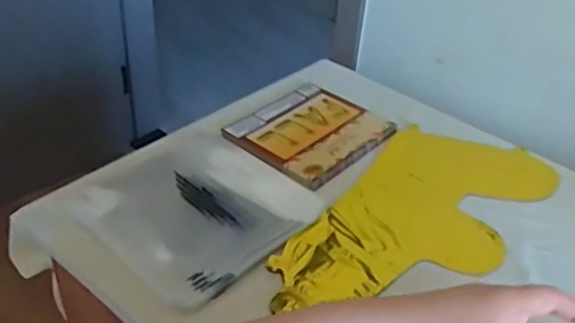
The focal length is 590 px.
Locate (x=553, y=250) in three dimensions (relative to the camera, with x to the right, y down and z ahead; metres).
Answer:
(0.309, 0.104, 0.683)

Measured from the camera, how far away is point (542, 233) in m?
0.701

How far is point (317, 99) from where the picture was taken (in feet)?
2.930

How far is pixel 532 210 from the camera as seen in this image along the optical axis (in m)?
0.730

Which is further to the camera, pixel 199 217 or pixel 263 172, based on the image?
pixel 263 172

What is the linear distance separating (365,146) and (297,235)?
0.660 ft

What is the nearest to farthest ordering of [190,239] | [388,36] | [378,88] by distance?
[190,239], [378,88], [388,36]

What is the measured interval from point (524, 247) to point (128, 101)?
159.5 centimetres

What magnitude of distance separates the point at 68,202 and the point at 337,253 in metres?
0.307

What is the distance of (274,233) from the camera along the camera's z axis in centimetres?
64.8

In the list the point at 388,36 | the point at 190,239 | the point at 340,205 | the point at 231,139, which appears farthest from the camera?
the point at 388,36

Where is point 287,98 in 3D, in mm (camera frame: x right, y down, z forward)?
(1, -94, 885)

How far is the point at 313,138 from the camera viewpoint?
32.11 inches

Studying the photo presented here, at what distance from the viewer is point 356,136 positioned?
0.819 m

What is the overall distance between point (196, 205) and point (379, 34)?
24.58 inches

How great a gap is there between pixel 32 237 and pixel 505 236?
1.774ft

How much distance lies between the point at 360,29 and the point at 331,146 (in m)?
0.457

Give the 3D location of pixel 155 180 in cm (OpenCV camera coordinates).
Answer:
(-15.6, 2.2, 69.7)

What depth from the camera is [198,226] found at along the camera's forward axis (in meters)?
0.656

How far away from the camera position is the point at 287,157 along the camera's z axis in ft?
2.534

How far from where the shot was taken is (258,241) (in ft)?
2.087

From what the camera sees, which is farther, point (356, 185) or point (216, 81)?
point (216, 81)

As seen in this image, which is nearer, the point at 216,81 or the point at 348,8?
the point at 348,8
